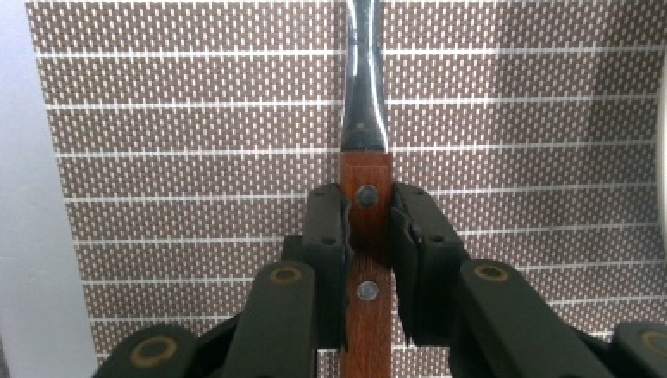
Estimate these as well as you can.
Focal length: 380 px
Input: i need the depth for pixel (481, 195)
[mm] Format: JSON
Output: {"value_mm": 113}
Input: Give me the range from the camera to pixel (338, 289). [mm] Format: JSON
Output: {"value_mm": 74}
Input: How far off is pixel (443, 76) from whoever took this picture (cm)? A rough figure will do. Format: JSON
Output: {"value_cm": 10}
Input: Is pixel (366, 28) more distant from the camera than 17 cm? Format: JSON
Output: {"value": false}
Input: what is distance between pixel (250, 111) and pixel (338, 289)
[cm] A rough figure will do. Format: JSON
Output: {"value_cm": 5}
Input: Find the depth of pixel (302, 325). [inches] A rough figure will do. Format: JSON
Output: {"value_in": 2}
